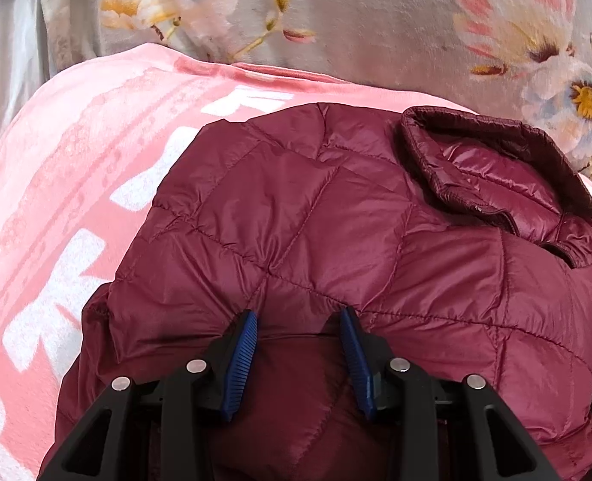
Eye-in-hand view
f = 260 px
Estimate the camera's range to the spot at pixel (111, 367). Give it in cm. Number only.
9.1

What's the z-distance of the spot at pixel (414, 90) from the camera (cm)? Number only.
29.3

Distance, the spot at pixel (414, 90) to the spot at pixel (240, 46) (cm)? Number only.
25.2

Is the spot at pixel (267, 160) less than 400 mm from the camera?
Yes

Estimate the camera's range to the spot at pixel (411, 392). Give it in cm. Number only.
5.9

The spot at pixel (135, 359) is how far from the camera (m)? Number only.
0.096

